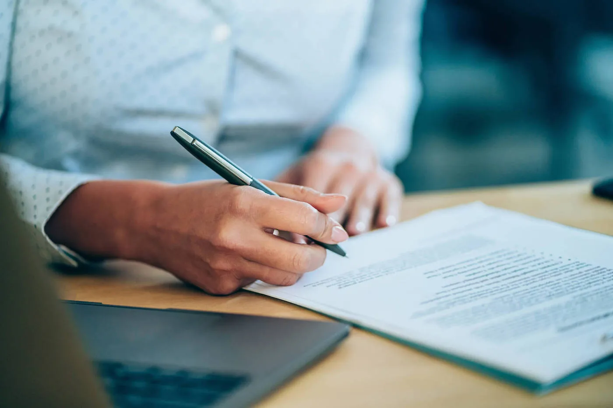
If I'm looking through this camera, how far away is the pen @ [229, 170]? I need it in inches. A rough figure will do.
The pen @ [229, 170] sits about 19 inches away.
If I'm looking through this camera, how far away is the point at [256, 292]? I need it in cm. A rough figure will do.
About 49 centimetres.
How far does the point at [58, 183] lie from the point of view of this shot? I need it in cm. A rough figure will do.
It's roughly 56 centimetres from the lens.
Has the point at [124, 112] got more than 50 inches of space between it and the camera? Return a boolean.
false
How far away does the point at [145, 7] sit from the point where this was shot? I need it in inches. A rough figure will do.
I'd estimate 25 inches.
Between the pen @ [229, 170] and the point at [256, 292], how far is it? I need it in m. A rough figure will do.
My estimate is 0.08 metres.
